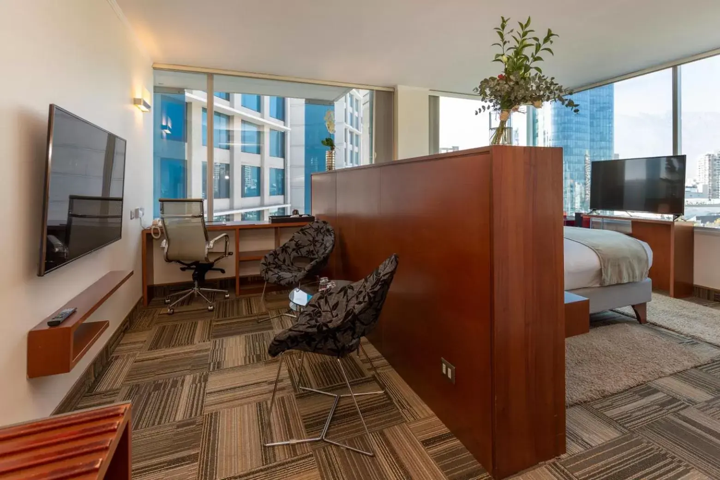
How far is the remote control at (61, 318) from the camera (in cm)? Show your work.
Edges: (48, 326), (74, 307)
Real size across the view ~ 16.4 cm
Apparent size = sqrt((74 - 48)**2 + (326 - 307)**2) = 32 px
Focal length ~ 350 px
Depth = focal length * real size / apparent size = 350 * 16.4 / 32 = 179.4 cm
